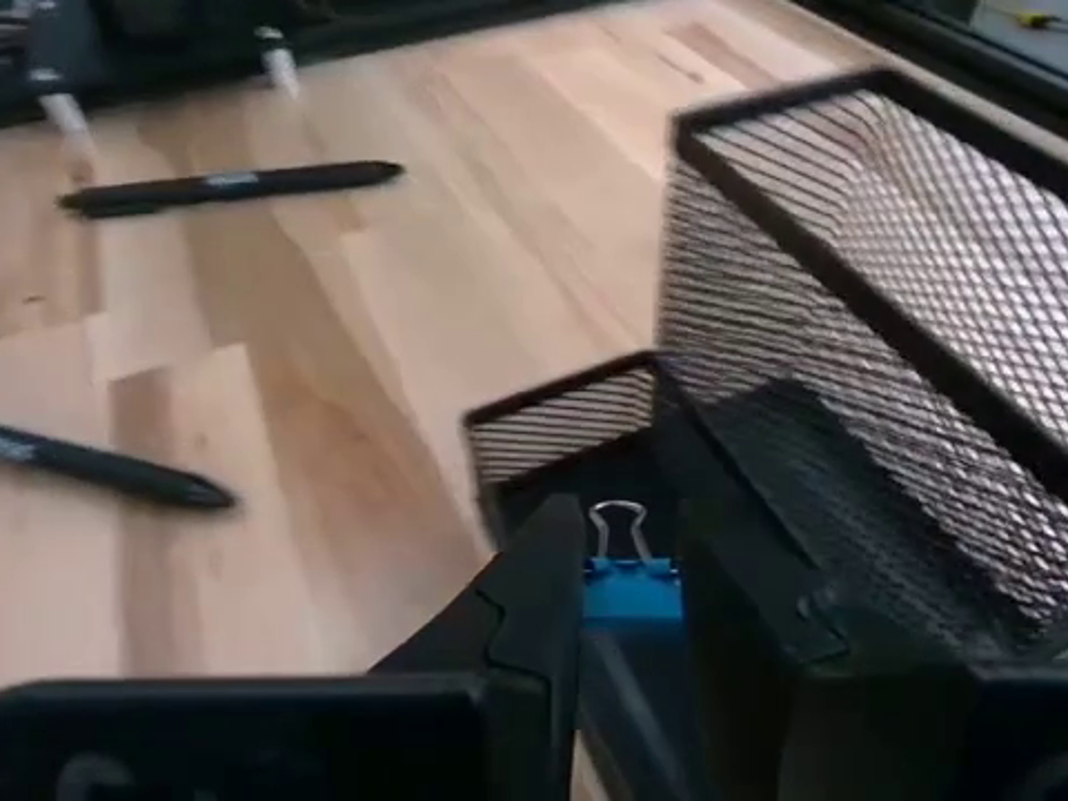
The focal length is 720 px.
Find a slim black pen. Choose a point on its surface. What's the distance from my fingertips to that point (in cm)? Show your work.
Where the fingertips would meet: at (629, 523), depth ≈ 10.9 cm
Slim black pen: at (132, 199), depth ≈ 30.7 cm
Forward = object depth - fingertip depth = 30.7 - 10.9 = 19.8 cm
Right of the fingertips ≈ -19.4 cm
Down from the fingertips ≈ -10.5 cm
Total distance = sqrt(forward^2 + right^2 + down^2) = sqrt(19.8^2 + (-19.4)^2 + (-10.5)^2) = 29.6 cm
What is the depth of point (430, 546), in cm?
19.3
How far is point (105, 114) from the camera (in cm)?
36.8
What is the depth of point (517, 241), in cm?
28.6
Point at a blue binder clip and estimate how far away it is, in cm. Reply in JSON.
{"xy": [630, 586], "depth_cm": 9.9}
